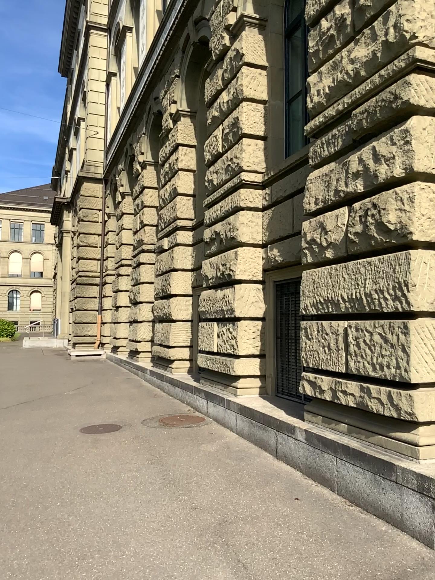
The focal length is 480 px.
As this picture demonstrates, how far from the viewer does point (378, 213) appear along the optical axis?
12.4 ft

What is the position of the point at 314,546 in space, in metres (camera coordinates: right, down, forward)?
(0.63, 1.68, 3.09)

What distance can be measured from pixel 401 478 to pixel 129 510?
1.97 metres

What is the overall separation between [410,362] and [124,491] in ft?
8.00

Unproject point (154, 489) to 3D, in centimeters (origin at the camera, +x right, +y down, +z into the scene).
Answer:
(-51, 168, 394)

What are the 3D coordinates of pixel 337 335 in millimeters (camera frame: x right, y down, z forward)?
(1055, 450, 4207)

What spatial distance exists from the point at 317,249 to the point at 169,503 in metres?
2.57

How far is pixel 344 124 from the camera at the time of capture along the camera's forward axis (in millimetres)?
4406

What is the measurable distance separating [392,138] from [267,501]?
298 centimetres

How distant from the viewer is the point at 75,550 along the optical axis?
304 cm

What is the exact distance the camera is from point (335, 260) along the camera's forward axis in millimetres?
4320

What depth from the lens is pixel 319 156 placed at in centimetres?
476

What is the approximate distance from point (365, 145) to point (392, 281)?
125 centimetres

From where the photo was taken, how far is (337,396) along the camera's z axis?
13.9 feet

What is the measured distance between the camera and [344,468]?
3.86m

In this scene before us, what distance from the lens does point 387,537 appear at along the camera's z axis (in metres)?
3.22

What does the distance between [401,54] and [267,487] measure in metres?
3.63

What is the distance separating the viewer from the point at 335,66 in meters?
4.64
